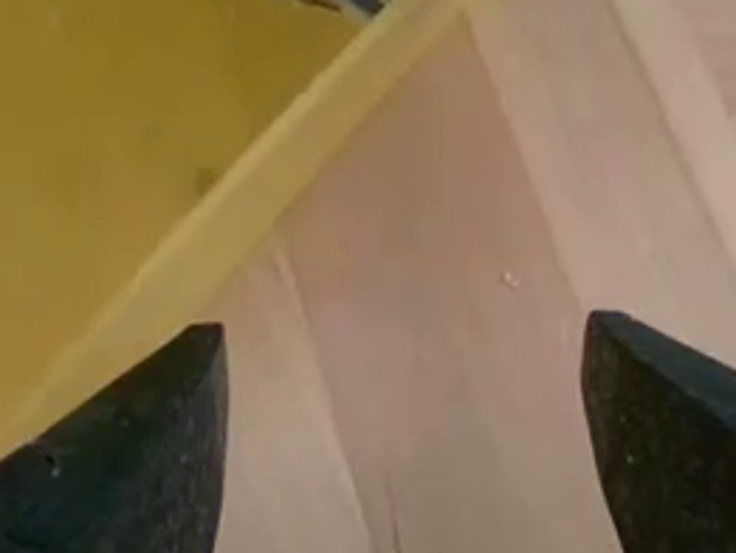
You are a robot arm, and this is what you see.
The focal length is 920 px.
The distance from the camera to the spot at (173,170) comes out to 6.3in.
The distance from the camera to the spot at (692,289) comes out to 6.8in.
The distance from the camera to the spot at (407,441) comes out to 6.0in.
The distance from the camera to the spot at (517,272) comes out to 6.5in.
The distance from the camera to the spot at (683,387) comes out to 3.4in.
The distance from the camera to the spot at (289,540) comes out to 5.7in.
